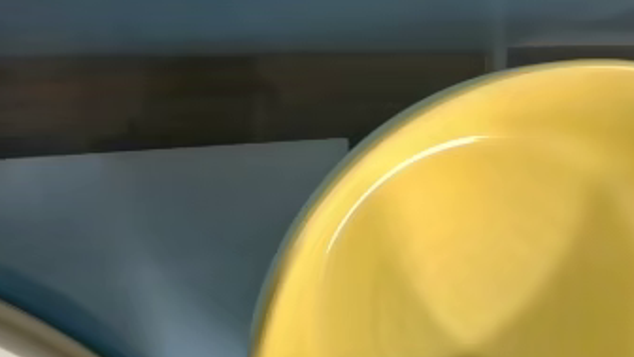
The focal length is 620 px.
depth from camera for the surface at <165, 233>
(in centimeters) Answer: I'd estimate 15.4 cm.
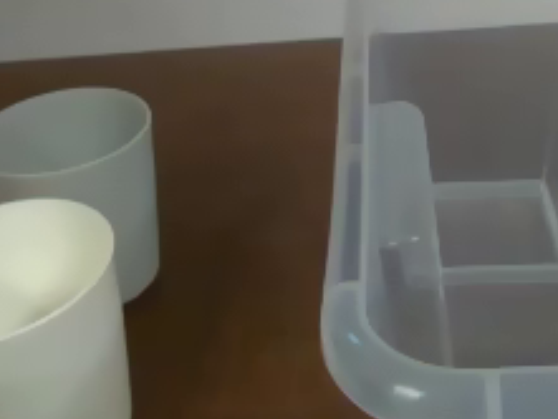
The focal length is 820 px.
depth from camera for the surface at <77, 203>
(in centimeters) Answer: I'd estimate 34.4 cm.
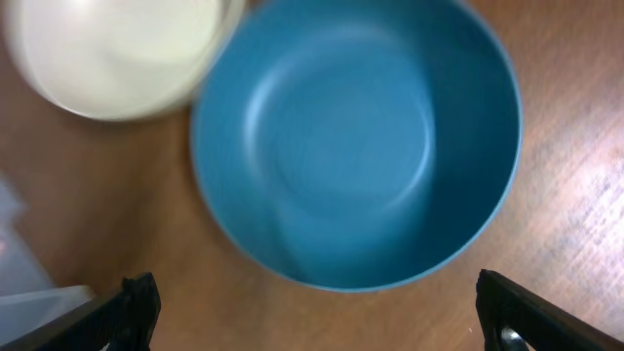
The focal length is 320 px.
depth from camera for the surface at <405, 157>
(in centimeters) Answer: I'd estimate 23.0 cm.
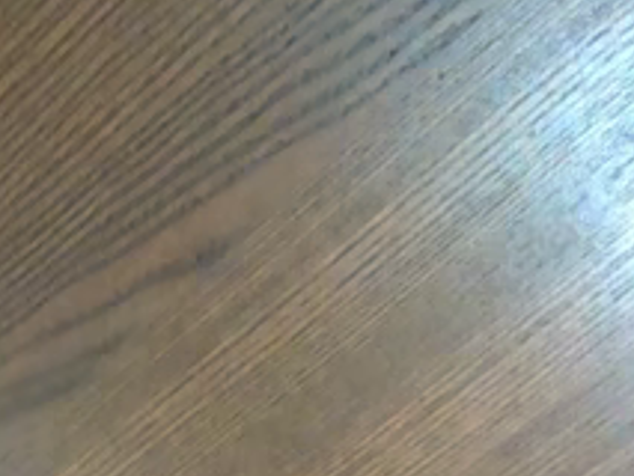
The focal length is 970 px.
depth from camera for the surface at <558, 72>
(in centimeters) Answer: I'd estimate 23.5 cm.
